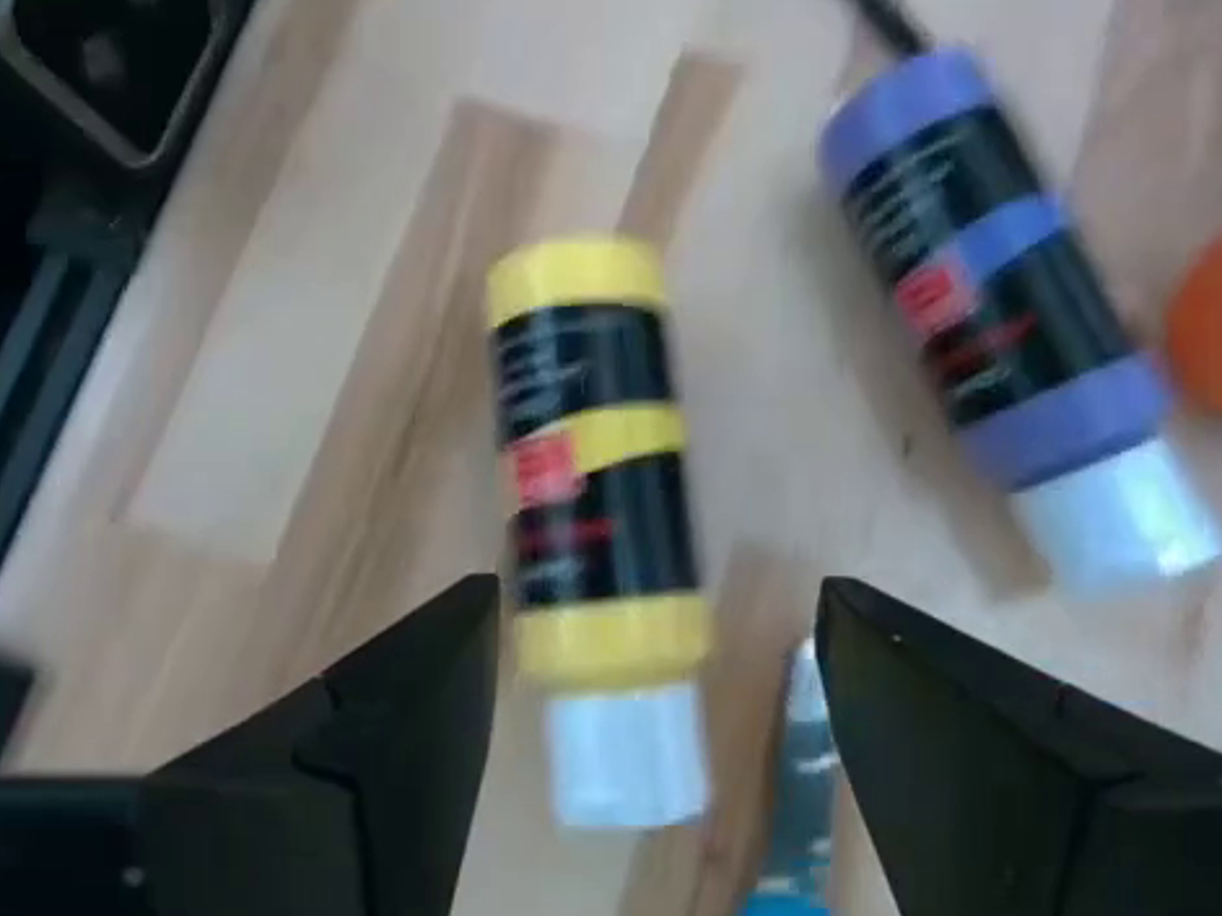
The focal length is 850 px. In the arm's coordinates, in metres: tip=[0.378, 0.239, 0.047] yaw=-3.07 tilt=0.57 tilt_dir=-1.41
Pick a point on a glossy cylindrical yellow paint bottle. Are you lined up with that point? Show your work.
Glossy cylindrical yellow paint bottle: at (608, 590)
Going straight down, the gripper lands at: (656, 616)
Gap right in the picture ≈ -0.008 m
Gap up in the picture ≈ 0.005 m
Picture right, in the arm's axes = (cos(yaw), sin(yaw)) = (cos(-3.07), sin(-3.07)) = (-0.997, -0.072)
Picture up, in the arm's axes = (-sin(yaw), cos(yaw)) = (0.072, -0.997)
Move = gap right × picture right + gap up × picture up = -0.008 × (-0.997, -0.072) + 0.005 × (0.072, -0.997) = (0.008, -0.004) m
Target = tip + move = (0.378, 0.239) + (0.008, -0.004) = (0.386, 0.235) m
Distance to move = √(0.008² + (-0.004)²) = 0.009 m
Lined up (within 0.02 m)? 0.009 < 0.02, so yes
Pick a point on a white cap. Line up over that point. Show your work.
White cap: at (623, 735)
Going straight down, the gripper lands at: (656, 616)
Gap right in the picture ≈ -0.005 m
Gap up in the picture ≈ -0.020 m
Picture right, in the arm's axes = (cos(yaw), sin(yaw)) = (cos(-3.07), sin(-3.07)) = (-0.997, -0.072)
Picture up, in the arm's axes = (-sin(yaw), cos(yaw)) = (0.072, -0.997)
Move = gap right × picture right + gap up × picture up = -0.005 × (-0.997, -0.072) + (-0.020) × (0.072, -0.997) = (0.004, 0.020) m
Target = tip + move = (0.378, 0.239) + (0.004, 0.020) = (0.382, 0.259) m
Distance to move = √(0.004² + 0.020²) = 0.02040 m
Lined up to begin with (within 0.02 m)? 0.02040 ≥ 0.02, so no
